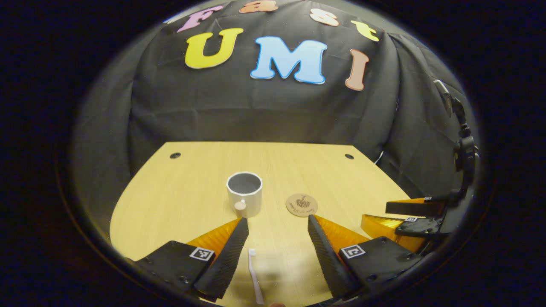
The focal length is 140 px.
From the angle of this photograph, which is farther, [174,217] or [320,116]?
[320,116]

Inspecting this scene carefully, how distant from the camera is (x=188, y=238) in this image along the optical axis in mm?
187

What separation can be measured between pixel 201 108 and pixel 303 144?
56.3 centimetres

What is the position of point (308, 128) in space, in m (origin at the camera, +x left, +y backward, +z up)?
(-0.194, -0.730, 0.180)

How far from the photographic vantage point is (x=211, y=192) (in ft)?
1.049

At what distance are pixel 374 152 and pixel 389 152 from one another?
0.358 ft

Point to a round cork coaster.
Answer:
(302, 204)

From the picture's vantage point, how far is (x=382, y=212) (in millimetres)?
291

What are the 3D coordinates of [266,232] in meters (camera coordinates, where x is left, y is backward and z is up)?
(0.014, -0.239, -0.174)

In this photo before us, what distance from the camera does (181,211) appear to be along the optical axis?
24.3cm

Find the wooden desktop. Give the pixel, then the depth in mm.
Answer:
[191,187], 320 mm

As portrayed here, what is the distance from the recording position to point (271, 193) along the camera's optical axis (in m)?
0.348

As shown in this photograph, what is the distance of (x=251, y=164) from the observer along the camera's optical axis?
46.2cm

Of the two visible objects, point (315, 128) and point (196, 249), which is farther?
point (315, 128)

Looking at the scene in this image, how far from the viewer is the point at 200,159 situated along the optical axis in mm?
449

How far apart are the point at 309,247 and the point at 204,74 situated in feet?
2.689

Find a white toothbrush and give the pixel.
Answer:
[253,274]

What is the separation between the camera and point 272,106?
0.630 metres

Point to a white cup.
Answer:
(244, 194)

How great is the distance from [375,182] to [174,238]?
66.6 centimetres
